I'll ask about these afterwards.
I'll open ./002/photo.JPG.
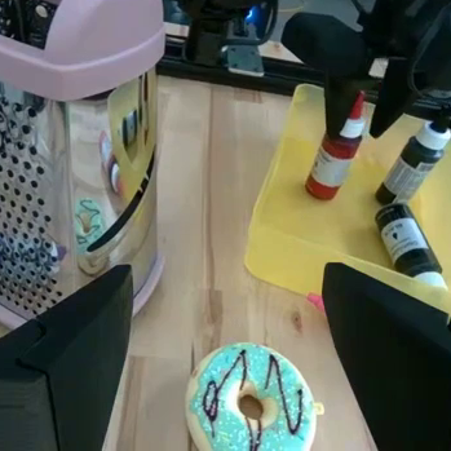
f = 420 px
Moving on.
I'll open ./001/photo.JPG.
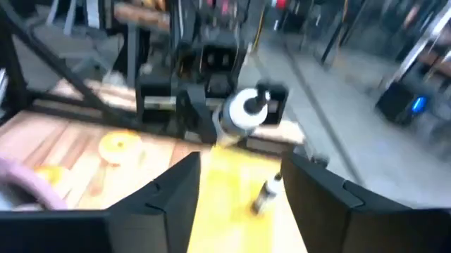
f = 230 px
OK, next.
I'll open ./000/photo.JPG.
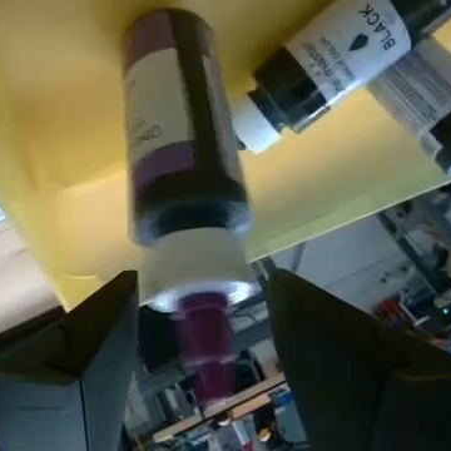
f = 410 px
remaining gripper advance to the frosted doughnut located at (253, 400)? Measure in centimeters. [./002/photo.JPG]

11.7

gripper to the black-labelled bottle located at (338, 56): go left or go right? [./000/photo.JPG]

right

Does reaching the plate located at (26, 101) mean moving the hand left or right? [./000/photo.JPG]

left

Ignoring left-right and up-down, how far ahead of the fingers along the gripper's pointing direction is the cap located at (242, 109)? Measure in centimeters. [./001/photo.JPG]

7.2

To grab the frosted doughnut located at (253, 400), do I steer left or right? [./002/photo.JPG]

right

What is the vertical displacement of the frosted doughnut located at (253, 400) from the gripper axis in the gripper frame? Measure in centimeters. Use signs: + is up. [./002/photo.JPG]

-15.3

